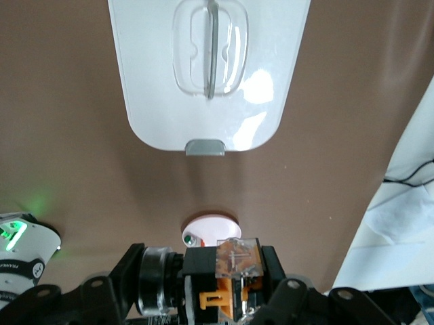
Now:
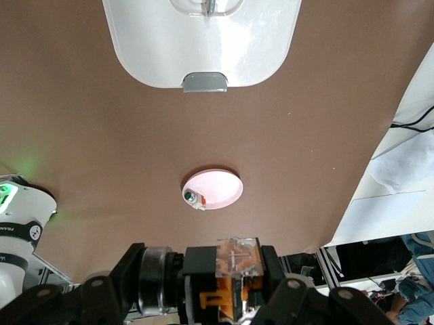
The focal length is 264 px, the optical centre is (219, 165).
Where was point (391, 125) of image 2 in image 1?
[384, 180]
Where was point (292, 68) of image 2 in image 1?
[287, 129]
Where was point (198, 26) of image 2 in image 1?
[200, 104]
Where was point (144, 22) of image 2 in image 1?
[155, 100]
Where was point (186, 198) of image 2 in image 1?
[186, 241]
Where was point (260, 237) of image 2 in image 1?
hidden
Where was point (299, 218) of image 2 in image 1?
[297, 264]
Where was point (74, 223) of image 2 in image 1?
[75, 260]
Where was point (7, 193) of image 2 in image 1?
[16, 230]
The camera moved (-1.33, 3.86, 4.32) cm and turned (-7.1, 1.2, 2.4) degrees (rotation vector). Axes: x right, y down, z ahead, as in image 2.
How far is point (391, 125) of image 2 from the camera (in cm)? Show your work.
In image 1: (384, 180)
Lens distortion: small
Corrected for the turn = (384, 180) rotated by (7.1, -1.2, -2.4) degrees = (377, 141)
Shift in y = 141 - 125 = 16 px
Pixels from centre = 141 - 165 = -24 px
Depth = (focal length * move down - pixels from centre * move ahead) / shift = (264 * 3.86 - (-24) * 4.32) / 16 = (1019.04 - (-103.68)) / 16 = 1122.72 / 16 = 70.2 cm
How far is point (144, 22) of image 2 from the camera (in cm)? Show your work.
In image 1: (155, 100)
Lens distortion: small
Corrected for the turn = (155, 100) rotated by (7.1, -1.2, -2.4) degrees = (143, 67)
Shift in y = 67 - 22 = 45 px
Pixels from centre = 67 - 165 = -98 px
Depth = (focal length * move down - pixels from centre * move ahead) / shift = (264 * 3.86 - (-98) * 4.32) / 45 = (1019.04 - (-423.36)) / 45 = 1442.4 / 45 = 32.1 cm
